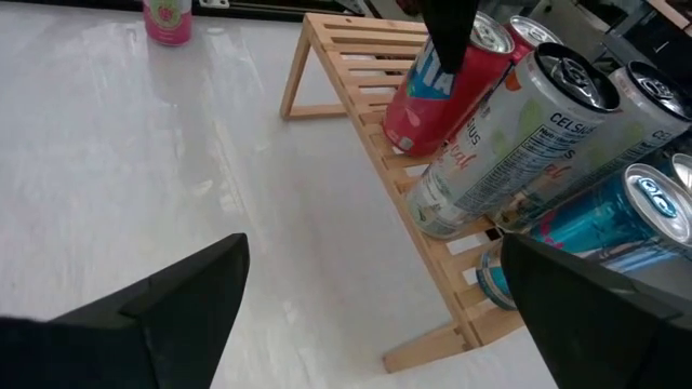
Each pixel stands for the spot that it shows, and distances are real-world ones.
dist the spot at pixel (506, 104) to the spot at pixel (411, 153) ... 0.134 metres.
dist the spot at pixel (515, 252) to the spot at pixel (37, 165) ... 0.482 metres.
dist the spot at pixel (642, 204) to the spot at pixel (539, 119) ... 0.069 metres.
